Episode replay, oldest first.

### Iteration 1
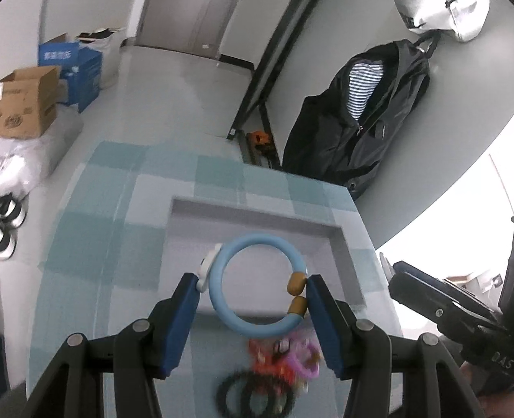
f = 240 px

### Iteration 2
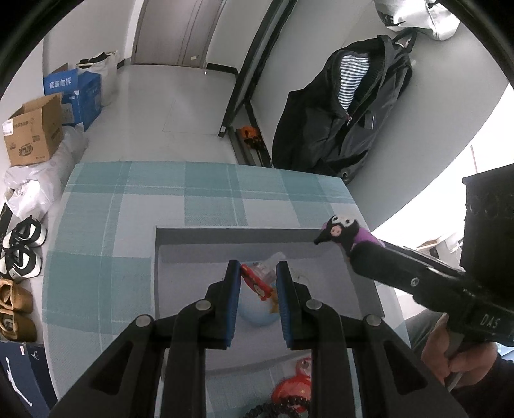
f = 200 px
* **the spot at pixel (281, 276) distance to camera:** 102 mm
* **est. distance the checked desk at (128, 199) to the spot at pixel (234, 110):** 884 mm
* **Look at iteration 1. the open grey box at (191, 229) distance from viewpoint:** 231 mm
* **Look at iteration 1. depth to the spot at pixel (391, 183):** 464 mm
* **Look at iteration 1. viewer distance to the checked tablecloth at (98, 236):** 196 mm
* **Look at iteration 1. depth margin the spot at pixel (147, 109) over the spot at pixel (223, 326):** 870 mm
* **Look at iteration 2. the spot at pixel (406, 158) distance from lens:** 319 mm
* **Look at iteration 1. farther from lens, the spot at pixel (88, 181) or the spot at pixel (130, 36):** The spot at pixel (130, 36)
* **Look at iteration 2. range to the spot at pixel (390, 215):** 369 mm
